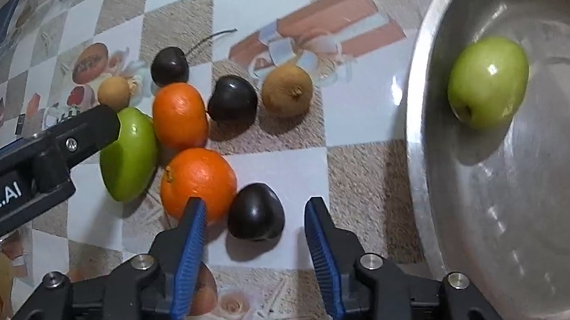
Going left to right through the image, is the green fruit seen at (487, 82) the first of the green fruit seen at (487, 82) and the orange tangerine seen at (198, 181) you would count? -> no
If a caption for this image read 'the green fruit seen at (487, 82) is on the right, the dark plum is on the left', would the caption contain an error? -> no
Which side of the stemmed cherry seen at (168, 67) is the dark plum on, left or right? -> right
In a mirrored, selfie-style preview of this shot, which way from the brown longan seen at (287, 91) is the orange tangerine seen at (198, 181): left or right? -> right
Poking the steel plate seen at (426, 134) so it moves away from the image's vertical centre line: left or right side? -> left
